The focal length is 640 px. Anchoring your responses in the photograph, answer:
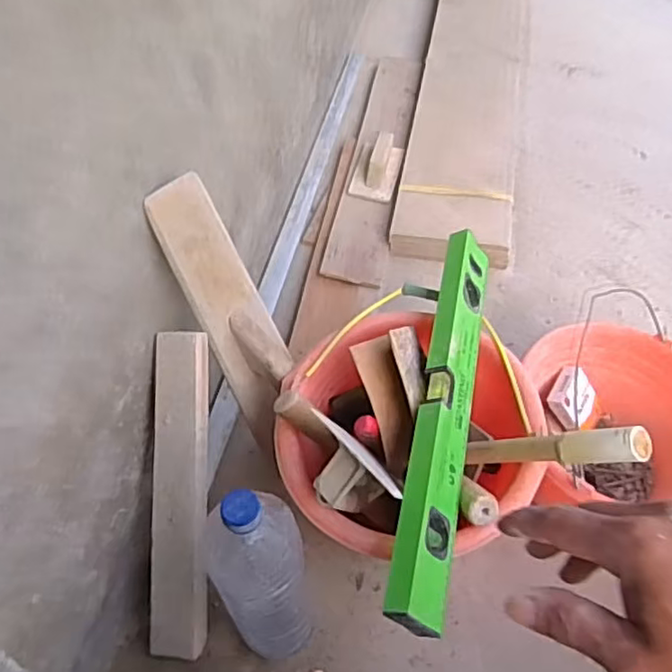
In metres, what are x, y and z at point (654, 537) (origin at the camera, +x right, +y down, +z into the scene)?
(0.149, 0.094, 0.299)

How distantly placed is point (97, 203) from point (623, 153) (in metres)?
1.052

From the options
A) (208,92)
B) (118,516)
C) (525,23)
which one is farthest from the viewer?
(525,23)

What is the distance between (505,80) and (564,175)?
28.3 cm

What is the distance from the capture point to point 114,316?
607 mm

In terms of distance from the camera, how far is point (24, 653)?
54.1 centimetres

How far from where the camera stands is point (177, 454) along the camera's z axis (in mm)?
690

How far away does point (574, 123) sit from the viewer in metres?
1.297

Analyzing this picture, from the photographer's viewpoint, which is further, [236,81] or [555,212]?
[555,212]

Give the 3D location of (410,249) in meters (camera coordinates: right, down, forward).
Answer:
(0.124, -0.145, 1.069)

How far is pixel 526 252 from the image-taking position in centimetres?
109.0

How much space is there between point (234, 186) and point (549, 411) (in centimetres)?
50.5

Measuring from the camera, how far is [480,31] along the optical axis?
141.0 cm

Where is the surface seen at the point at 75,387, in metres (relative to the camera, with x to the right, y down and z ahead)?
(-0.225, 0.045, 0.553)

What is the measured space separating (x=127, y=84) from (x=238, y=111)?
289 mm

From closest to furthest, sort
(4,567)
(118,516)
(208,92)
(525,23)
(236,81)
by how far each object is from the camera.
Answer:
1. (4,567)
2. (118,516)
3. (208,92)
4. (236,81)
5. (525,23)

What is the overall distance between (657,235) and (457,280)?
0.563 meters

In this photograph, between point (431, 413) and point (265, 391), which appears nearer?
point (431, 413)

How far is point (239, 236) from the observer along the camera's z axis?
91.0 centimetres

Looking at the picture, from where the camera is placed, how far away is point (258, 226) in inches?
39.42

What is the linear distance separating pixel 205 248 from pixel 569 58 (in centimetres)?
115.9

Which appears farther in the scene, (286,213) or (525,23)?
(525,23)

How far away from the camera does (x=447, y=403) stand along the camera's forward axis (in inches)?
25.21
